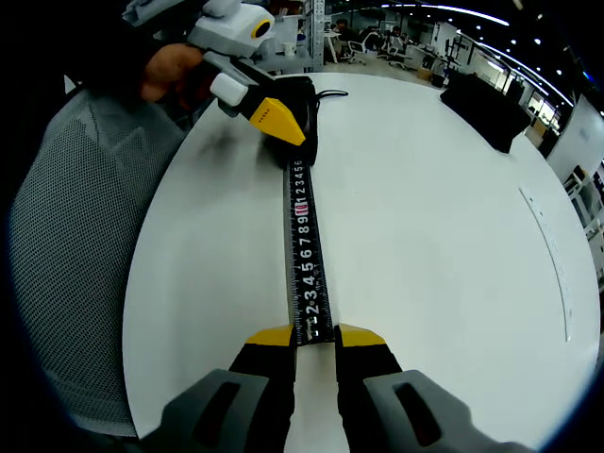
- distance from camera to point [374, 259]: 6.0 inches
- point [461, 268] camera range: 5.6 inches
- the black tape measure case seen at [293, 101] distance from point [461, 268]: 8.5 inches
- the black tape measure case seen at [293, 101]/point [327, 307] farther from lens: The black tape measure case seen at [293, 101]
- point [374, 259]–point [443, 129] distance: 12.1 inches
- depth to point [366, 72]: 99.4 inches
- point [177, 192] distance to camera: 7.7 inches
